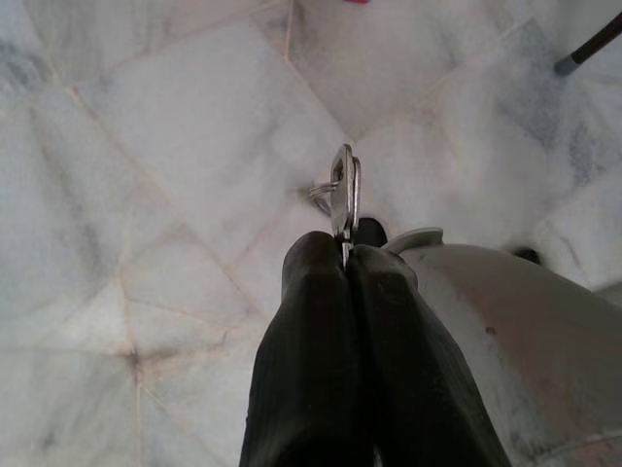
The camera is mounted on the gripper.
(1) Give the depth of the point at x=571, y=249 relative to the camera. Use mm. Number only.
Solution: 638
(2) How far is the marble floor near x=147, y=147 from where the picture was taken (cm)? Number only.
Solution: 62.2
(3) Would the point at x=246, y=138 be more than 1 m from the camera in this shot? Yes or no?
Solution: no
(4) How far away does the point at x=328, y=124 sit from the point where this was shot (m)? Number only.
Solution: 0.620
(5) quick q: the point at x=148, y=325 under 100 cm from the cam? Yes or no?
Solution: yes
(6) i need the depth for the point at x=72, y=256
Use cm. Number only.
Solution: 63.4
